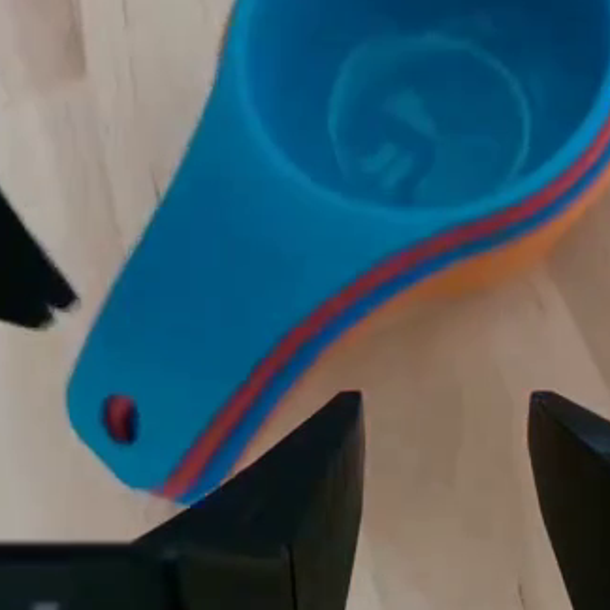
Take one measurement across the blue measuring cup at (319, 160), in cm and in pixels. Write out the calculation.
Real size ≈ 6.0 cm
Edge pixels: (226, 44), (417, 282)
Size in pixels = sqrt((417 - 226)^2 + (282 - 44)^2) = 305 px
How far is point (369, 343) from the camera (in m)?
0.169
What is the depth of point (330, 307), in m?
0.109
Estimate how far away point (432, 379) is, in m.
0.165
